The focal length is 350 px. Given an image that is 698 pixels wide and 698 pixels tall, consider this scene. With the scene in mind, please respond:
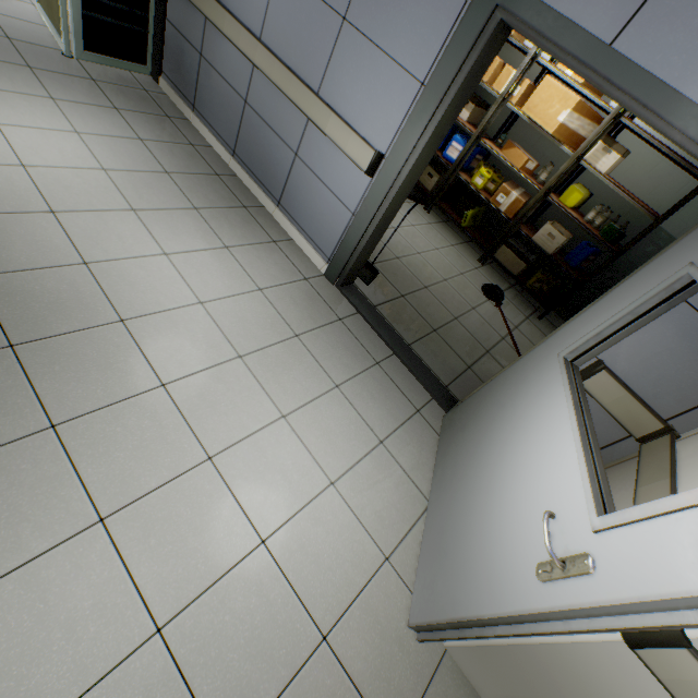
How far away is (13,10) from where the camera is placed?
11.9 feet

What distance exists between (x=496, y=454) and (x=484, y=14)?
2.40 metres

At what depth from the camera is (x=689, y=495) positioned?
100 centimetres

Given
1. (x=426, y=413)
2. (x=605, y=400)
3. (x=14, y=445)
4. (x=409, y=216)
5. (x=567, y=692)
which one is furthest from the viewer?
(x=409, y=216)

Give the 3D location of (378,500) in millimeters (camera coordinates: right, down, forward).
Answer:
(184, 927, 2143)

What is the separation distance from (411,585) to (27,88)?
4796 millimetres

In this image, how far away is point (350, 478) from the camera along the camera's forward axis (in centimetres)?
214

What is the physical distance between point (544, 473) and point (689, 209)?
4.79 metres

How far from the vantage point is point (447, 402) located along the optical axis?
9.67 feet

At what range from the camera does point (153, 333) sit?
2.13m

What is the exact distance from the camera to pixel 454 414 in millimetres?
2643

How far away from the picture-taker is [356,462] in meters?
2.23

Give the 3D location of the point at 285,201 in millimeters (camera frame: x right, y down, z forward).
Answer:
(-614, -1422, 3359)

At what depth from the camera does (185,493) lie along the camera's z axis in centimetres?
169

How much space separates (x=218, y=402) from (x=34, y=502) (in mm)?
869

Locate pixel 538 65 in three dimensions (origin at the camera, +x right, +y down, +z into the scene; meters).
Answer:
(2.56, -3.84, 4.73)

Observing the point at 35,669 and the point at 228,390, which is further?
the point at 228,390

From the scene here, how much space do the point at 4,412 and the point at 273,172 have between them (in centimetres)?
278

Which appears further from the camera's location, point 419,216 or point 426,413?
point 419,216

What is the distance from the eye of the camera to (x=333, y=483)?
6.79 feet

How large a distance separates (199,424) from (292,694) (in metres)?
1.26

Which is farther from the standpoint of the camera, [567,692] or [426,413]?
[426,413]

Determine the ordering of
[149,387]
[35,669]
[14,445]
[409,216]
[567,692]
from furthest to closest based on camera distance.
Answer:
[409,216] → [149,387] → [14,445] → [567,692] → [35,669]
